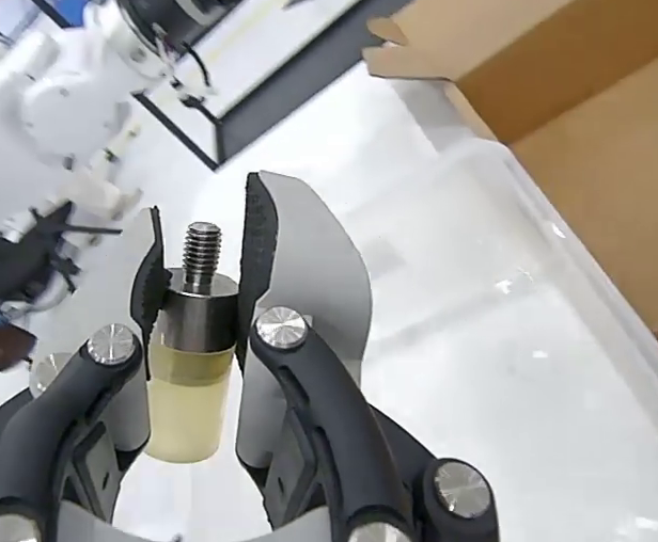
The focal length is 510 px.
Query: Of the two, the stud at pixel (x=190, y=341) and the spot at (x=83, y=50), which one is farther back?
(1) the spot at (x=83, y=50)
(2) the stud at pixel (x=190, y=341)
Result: (1) the spot at (x=83, y=50)
